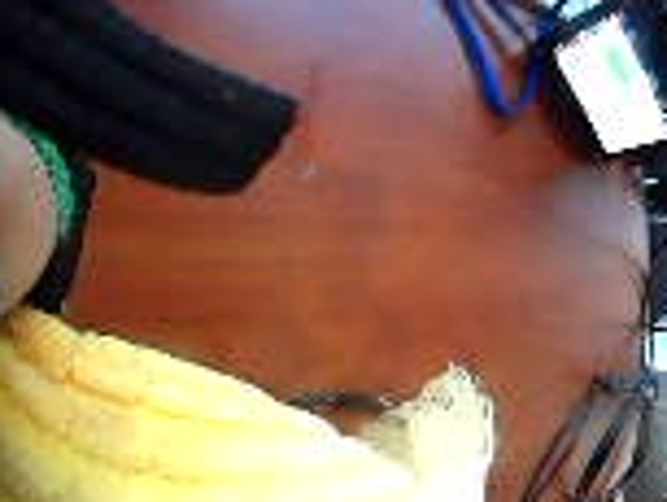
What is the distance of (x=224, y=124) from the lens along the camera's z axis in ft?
0.542

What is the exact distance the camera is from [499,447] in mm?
236

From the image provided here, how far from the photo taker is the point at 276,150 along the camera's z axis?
179 millimetres

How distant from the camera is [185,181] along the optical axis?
0.550ft

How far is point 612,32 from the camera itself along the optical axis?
15.9 centimetres

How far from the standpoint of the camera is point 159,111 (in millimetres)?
151

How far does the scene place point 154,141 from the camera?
157 mm

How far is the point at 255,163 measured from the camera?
176 mm

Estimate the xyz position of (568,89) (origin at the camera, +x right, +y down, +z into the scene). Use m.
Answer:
(0.209, -0.150, 0.236)

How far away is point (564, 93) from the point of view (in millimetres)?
245
